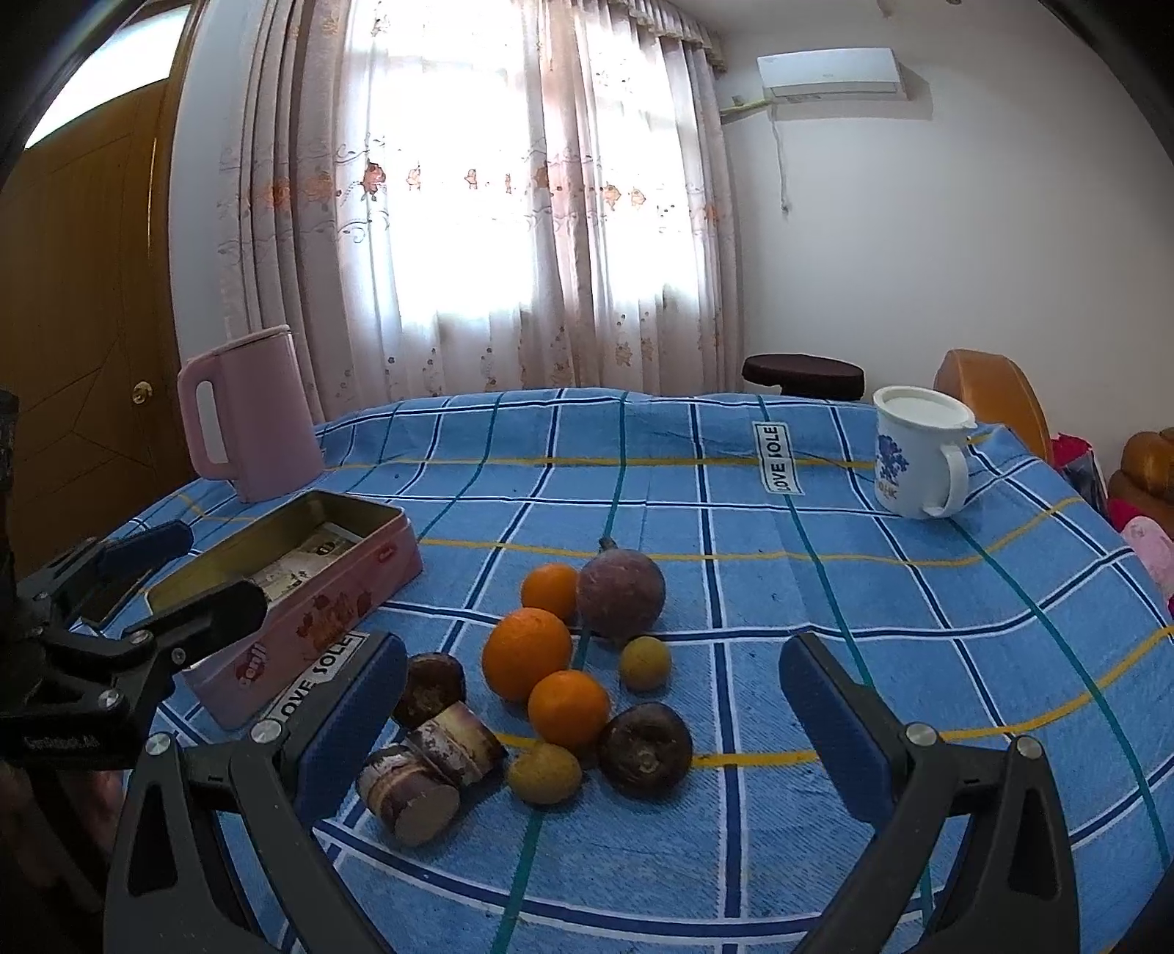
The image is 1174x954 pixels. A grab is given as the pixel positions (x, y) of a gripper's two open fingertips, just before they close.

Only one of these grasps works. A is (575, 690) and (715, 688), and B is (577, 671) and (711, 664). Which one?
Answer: B

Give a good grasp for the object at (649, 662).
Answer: [[598, 671], [691, 669]]

